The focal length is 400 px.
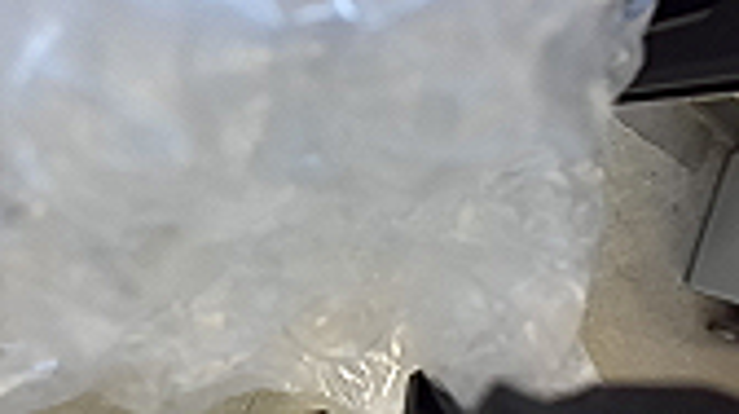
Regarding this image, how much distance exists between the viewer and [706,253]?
1.11 m

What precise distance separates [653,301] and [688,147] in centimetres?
42.3

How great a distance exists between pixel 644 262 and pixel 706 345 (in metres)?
0.41

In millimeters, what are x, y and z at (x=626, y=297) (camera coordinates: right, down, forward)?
(674, 236, 1043)

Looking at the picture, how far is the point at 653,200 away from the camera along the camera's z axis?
1.03 metres

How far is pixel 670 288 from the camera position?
109.8 centimetres

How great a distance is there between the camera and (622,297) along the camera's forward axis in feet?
3.40

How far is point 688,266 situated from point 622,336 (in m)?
0.29

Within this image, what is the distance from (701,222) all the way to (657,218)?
0.18 m

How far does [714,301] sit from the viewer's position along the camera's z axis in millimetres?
1175

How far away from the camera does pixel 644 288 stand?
1.06 m

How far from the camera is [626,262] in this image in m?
1.03

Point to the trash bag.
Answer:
[310, 200]

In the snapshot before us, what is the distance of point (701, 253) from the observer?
3.648 feet

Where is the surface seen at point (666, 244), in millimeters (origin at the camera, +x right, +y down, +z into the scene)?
(798, 100, 1070)
